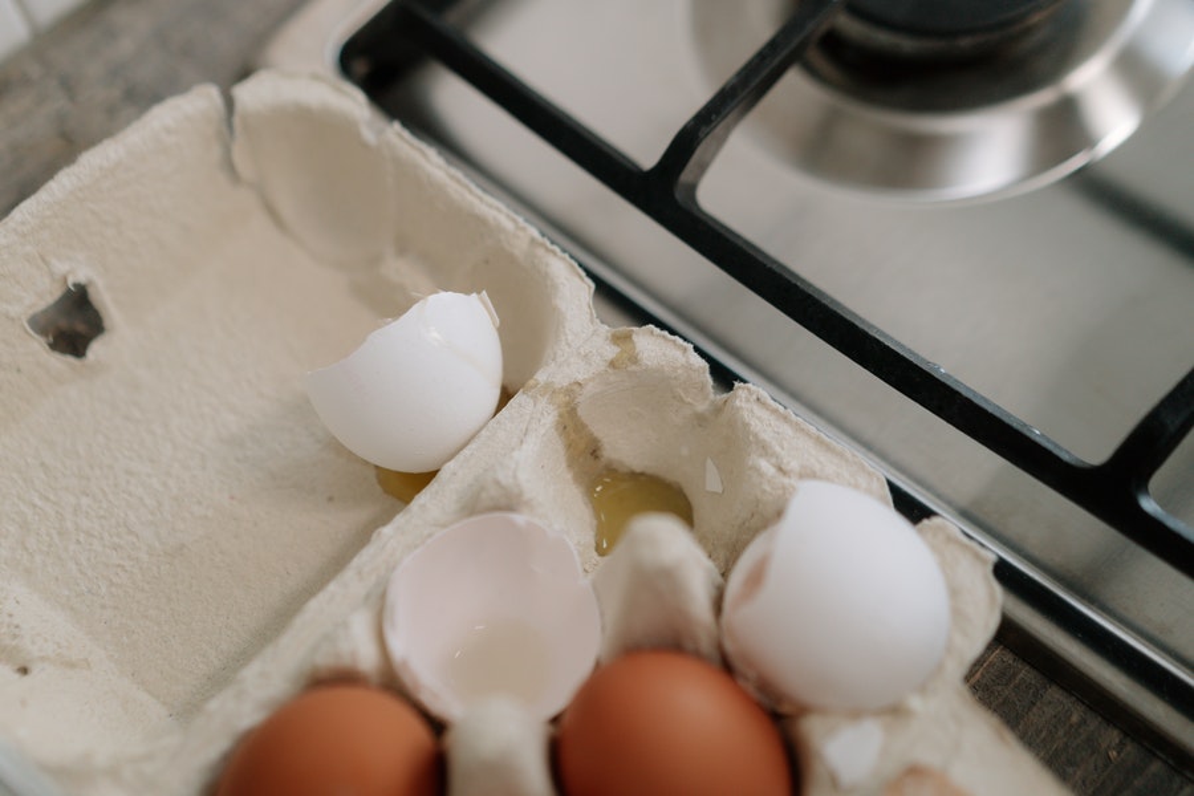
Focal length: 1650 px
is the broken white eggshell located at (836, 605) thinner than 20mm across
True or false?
false
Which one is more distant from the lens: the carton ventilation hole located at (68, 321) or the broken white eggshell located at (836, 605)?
the carton ventilation hole
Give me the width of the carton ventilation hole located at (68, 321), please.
15mm
